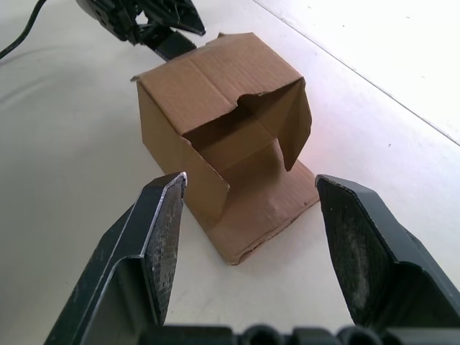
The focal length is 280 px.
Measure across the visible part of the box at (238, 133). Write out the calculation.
Physical size ≈ 15.9 cm
Edge pixels: (184, 54), (296, 217)
Size in pixels = √((296 − 184)² + (217 − 54)²) = 198 px
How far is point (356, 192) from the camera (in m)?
0.076
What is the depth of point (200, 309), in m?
0.190
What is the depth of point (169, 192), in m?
0.080
